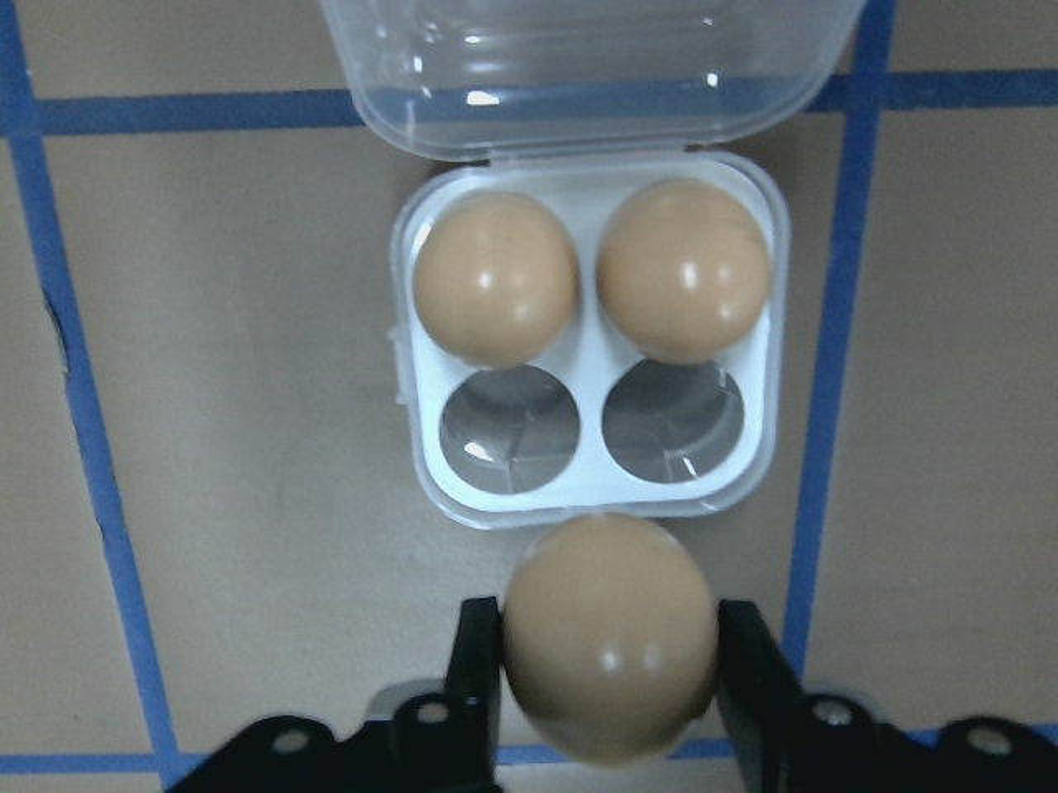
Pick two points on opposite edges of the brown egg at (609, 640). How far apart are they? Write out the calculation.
True size ≈ 3.8 cm
Endpoints: (503, 640), (718, 640)
Size in the image = 718 − 503 = 215 px
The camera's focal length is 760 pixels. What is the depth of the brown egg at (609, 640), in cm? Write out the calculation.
Depth = focal length × true size / size in the image = 760 × 3.8 / 215 = 13.4 cm
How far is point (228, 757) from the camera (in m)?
0.10
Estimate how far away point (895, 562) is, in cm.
26.6
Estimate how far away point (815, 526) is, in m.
0.26
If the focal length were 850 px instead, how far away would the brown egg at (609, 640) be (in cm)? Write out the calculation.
Depth = focal length × true size / size in the image = 850 × 3.8 / 215 = 15.0 cm
